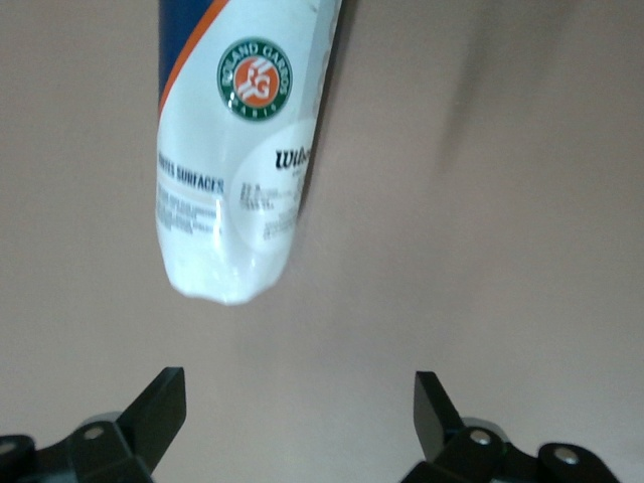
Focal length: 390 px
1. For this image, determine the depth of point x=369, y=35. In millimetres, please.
196 mm
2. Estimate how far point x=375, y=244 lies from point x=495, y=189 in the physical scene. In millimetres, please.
80 mm
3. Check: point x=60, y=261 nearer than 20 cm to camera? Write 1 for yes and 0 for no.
0
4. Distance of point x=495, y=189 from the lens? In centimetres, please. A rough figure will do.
23 cm
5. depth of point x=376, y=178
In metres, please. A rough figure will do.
0.23 m
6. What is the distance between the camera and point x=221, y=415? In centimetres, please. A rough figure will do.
36 cm
